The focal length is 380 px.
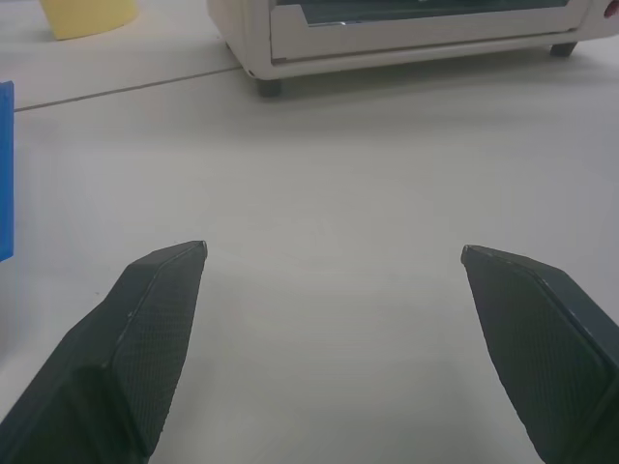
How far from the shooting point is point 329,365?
109 millimetres

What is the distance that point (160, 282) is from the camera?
0.073 m

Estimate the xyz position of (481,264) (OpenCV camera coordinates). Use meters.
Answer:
(0.042, 0.008, 0.092)

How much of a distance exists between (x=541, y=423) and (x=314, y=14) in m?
0.216

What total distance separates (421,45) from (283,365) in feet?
0.724

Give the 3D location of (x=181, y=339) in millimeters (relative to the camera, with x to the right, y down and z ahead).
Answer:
(-28, 23, 82)

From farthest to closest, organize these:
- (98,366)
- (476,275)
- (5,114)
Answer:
1. (5,114)
2. (476,275)
3. (98,366)

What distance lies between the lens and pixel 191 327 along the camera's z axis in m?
0.088

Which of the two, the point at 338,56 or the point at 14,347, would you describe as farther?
the point at 338,56

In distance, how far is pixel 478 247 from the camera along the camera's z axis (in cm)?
9.7

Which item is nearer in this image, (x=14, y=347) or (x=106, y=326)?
(x=106, y=326)

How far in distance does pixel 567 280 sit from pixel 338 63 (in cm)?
19.6

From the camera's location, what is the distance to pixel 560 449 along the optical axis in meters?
0.064

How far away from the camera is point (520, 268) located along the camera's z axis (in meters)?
0.076

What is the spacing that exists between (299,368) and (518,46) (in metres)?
0.269

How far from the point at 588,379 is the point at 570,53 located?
0.343 meters

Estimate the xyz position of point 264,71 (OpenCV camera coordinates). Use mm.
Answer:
(-26, -94, 219)

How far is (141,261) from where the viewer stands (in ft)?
0.255

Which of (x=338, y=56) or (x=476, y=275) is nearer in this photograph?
(x=476, y=275)

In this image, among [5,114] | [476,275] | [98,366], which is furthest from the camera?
[5,114]

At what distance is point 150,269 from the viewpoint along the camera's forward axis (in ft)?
0.241

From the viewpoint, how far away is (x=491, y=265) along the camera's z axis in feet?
0.286

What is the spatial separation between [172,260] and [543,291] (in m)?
0.073
